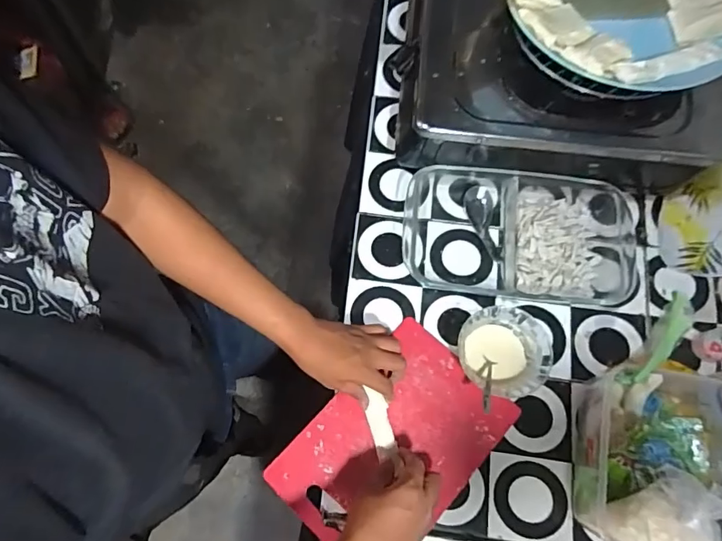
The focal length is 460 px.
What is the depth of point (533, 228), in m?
0.597
